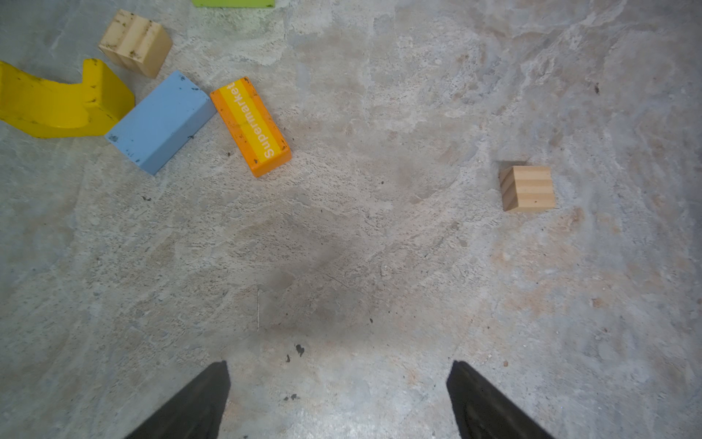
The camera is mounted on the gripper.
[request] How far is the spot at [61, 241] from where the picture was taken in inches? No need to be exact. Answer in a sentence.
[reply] It's 6 in away.
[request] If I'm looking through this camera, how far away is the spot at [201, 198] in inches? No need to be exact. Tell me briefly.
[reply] Estimated at 7 in.
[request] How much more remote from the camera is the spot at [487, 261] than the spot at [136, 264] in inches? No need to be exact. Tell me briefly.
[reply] 1 in more distance.
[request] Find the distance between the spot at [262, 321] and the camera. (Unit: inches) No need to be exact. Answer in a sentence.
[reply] I'd estimate 6 in.
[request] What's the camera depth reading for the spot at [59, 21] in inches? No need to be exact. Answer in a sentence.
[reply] Its depth is about 7 in.
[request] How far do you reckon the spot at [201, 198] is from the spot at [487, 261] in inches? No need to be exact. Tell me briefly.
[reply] 8 in
